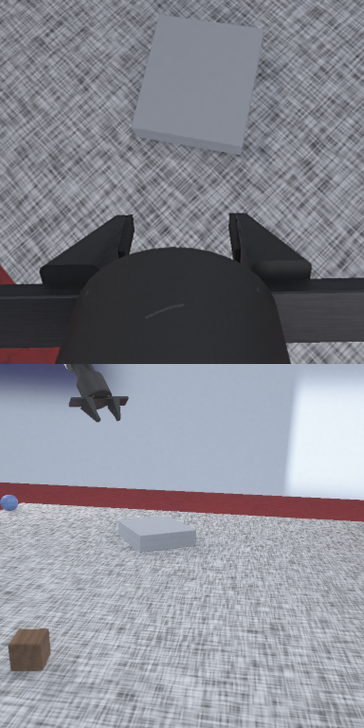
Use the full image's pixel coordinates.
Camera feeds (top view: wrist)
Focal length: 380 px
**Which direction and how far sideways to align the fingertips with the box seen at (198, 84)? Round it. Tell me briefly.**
Approximately 1 centimeter to the right.

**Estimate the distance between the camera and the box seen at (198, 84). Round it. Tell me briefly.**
The camera is 37 centimeters from the box seen at (198, 84).

